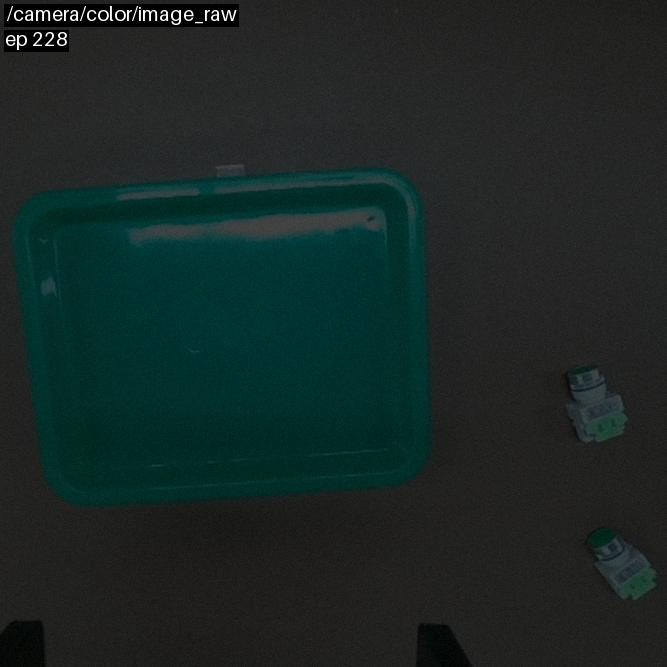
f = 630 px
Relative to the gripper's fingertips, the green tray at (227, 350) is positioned 1.2 in to the left, 2.8 in up and 15.6 in forward.
